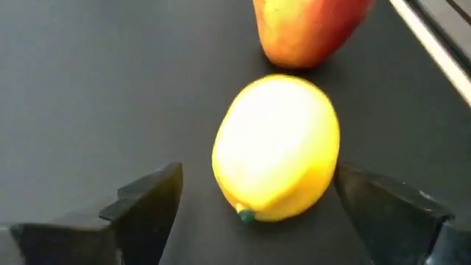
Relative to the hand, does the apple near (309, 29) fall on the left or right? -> right
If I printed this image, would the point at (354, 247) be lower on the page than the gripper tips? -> yes
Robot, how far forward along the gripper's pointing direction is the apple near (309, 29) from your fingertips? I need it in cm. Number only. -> 4.9
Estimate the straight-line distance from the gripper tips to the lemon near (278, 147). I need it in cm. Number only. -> 2.5
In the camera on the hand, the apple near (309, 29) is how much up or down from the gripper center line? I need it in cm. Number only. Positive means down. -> -6.5
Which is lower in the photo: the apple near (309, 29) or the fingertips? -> the fingertips
